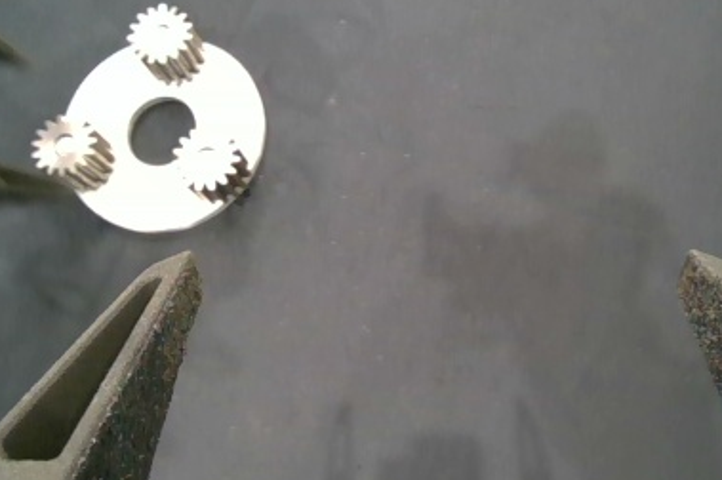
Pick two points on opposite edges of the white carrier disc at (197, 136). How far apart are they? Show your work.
Physical size ≈ 10.5 cm
Edge pixels: (109, 143), (265, 132)
Size in the image = sqrt((265 - 109)^2 + (143 - 132)^2) = 156 px
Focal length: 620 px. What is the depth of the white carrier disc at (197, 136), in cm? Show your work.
Distance = focal length * physical size / size in the image = 620 * 10.5 / 156 = 41.7 cm
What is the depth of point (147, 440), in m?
0.098
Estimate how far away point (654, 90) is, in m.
0.394
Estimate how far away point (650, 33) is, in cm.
40.2
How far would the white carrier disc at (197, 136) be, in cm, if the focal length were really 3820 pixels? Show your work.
Distance = focal length * physical size / size in the image = 3820 * 10.5 / 156 = 257.1 cm
